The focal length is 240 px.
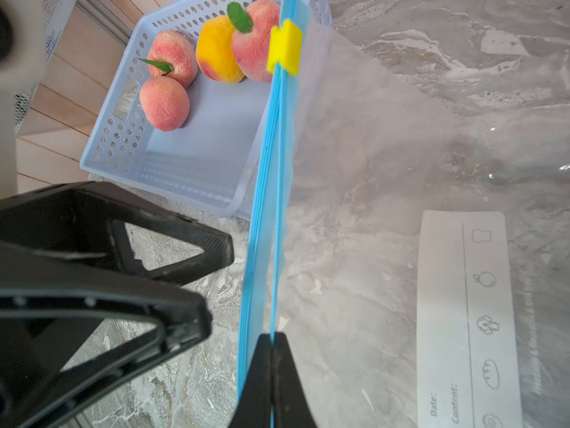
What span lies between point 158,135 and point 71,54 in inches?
13.63

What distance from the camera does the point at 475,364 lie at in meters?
0.165

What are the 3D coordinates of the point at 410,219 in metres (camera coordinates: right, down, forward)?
(0.104, 0.004, 0.204)

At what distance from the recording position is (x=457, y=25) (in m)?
0.225

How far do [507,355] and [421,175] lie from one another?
12.7 centimetres

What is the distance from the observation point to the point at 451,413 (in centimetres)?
16.5

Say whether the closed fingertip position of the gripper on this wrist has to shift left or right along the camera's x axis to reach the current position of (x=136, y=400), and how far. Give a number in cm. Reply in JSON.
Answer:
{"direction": "left", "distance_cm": 18.6}

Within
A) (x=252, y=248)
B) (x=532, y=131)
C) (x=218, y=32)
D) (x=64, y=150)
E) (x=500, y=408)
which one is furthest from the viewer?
(x=64, y=150)

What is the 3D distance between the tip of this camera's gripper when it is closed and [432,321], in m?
0.142

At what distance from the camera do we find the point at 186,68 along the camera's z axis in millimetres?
373

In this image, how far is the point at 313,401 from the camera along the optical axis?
20.5 centimetres

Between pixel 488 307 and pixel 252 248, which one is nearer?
pixel 252 248

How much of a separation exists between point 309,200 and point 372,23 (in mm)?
199

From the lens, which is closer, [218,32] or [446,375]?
[446,375]

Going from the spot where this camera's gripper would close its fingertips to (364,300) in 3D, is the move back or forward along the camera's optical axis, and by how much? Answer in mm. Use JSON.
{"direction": "forward", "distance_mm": 110}

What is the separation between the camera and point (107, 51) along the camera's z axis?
0.584 m

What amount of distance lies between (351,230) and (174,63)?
1.174 feet

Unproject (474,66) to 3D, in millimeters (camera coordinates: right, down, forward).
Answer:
(161, -117, 210)

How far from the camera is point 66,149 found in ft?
1.804

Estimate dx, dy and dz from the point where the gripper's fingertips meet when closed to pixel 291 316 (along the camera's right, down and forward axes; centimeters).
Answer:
(0.9, 4.2, 13.6)

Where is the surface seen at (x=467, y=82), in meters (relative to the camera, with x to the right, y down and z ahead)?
(0.154, -0.104, 0.209)

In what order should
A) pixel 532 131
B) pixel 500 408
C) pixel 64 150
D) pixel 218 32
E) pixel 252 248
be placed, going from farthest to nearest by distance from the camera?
pixel 64 150, pixel 218 32, pixel 532 131, pixel 500 408, pixel 252 248

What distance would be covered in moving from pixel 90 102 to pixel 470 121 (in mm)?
761

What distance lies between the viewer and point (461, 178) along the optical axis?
0.638ft

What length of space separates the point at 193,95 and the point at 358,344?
0.418 meters

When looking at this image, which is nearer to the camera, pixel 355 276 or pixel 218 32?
pixel 355 276

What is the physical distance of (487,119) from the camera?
196mm
